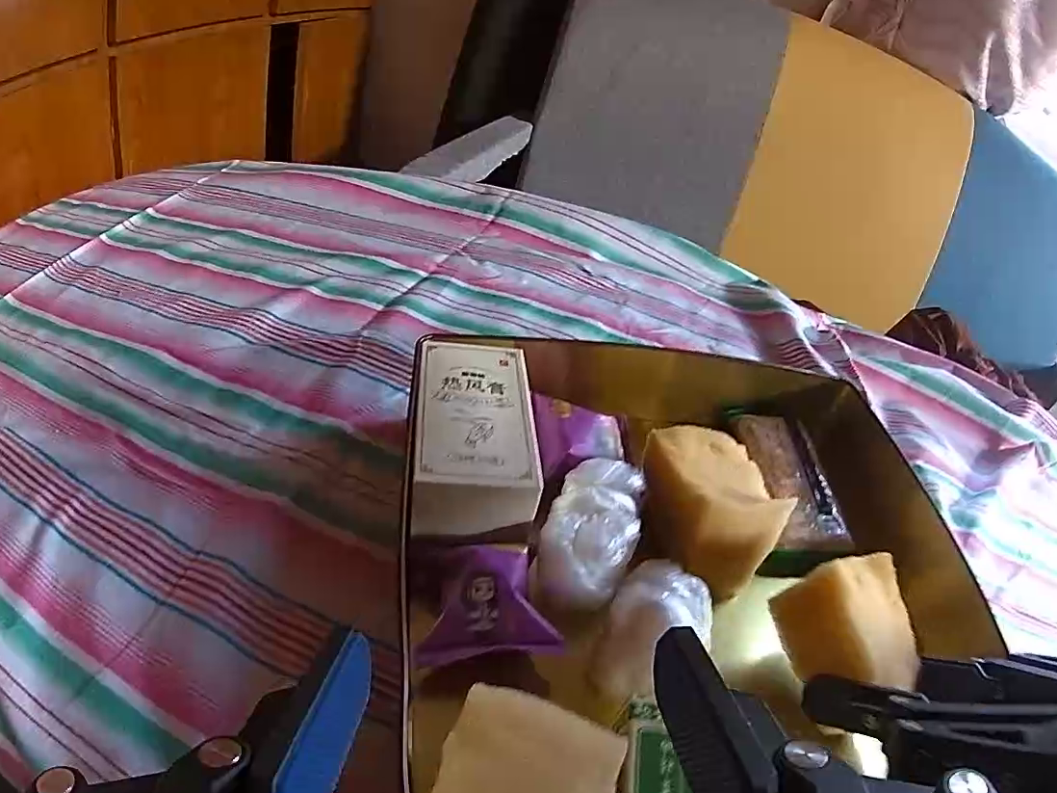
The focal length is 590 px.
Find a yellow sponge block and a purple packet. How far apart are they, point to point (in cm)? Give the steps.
Yellow sponge block: pixel (841, 621), depth: about 19.4 cm
Purple packet: pixel (483, 616), depth: about 20.9 cm
Offset across the image: about 13.5 cm
Depth offset = 20.9 - 19.4 = 1.5 cm
Total distance = sqrt(offset across the image^2 + depth offset^2) = sqrt(13.5^2 + 1.5^2) = 13.6 cm
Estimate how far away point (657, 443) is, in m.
0.28
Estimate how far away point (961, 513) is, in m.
0.35
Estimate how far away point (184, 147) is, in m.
0.75
